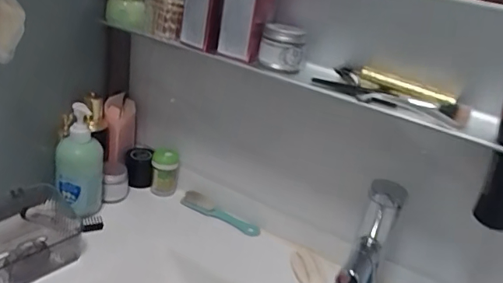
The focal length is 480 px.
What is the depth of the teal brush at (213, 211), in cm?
84.3
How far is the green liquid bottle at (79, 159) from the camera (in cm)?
75.2
